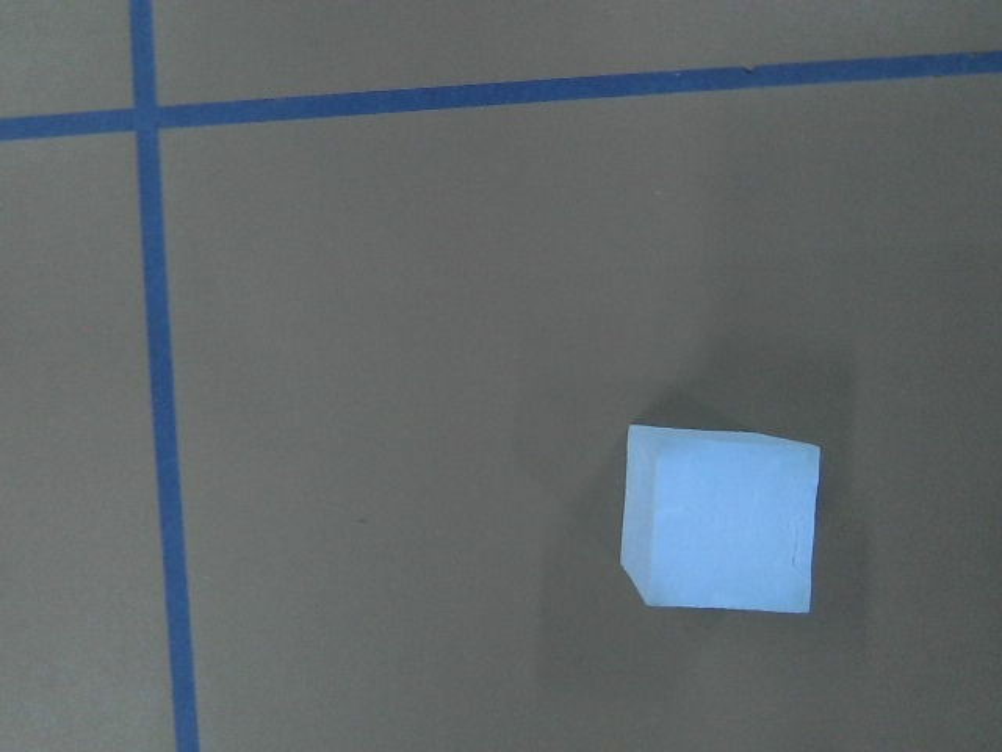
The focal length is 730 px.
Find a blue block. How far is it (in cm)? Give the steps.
Location: (717, 516)
Opposite edges: (713, 606), (725, 431)
Span in the image = √((725 - 713)² + (606 - 431)²) = 175 px
Actual span ≈ 6.3 cm
Depth = focal length · actual span / span in the image = 730 · 6.3 / 175 = 26.3 cm
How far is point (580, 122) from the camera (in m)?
0.325
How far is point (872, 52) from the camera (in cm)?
32.4
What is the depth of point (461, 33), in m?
0.324
